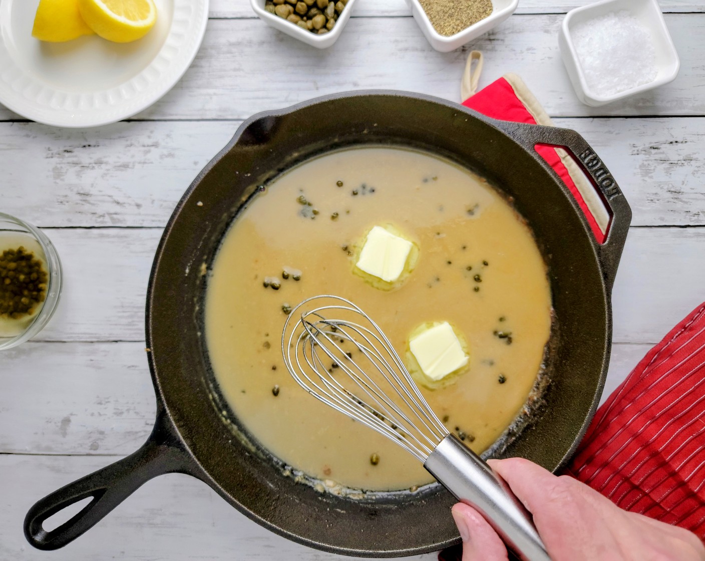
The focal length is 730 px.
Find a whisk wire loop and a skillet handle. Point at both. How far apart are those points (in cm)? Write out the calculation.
Whisk wire loop: at (364, 372), depth: about 48.9 cm
Skillet handle: at (596, 177), depth: about 45.0 cm
Offset in the image plane: about 19.0 cm
Depth offset = 48.9 - 45.0 = 3.9 cm
Distance = sqrt(offset in the image plane^2 + depth offset^2) = sqrt(19.0^2 + 3.9^2) = 19.4 cm
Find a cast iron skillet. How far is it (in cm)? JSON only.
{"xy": [194, 379], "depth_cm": 49.9}
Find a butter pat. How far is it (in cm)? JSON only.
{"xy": [438, 351], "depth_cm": 47.3}
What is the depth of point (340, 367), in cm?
48.7
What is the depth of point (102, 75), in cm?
51.8
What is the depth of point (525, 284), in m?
0.500
